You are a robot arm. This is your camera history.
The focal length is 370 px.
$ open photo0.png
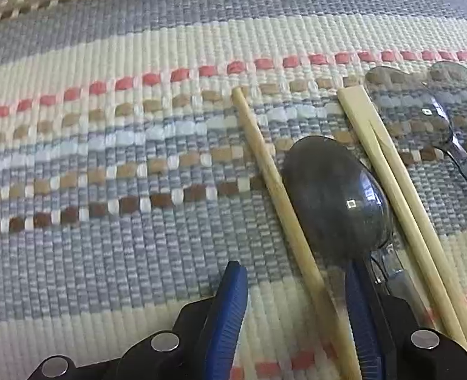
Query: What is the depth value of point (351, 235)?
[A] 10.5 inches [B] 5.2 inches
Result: B
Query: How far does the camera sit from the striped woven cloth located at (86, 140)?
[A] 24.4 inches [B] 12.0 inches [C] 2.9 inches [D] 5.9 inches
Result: D
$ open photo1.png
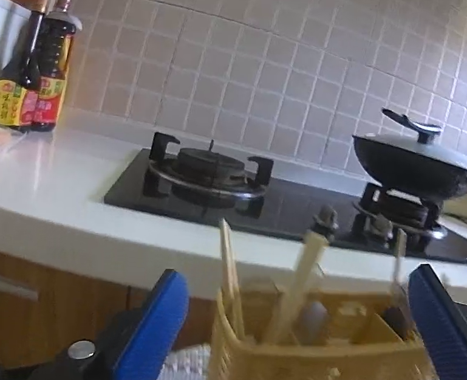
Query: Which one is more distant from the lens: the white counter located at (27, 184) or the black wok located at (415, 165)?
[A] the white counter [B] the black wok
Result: B
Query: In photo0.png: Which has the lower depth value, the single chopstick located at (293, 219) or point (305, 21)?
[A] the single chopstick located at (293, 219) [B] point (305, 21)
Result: A
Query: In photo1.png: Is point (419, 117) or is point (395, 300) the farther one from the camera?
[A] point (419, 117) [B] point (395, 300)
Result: A
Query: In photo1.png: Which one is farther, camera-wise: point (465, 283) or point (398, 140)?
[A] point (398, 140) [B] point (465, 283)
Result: A
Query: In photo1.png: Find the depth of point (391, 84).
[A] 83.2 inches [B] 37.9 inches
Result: B
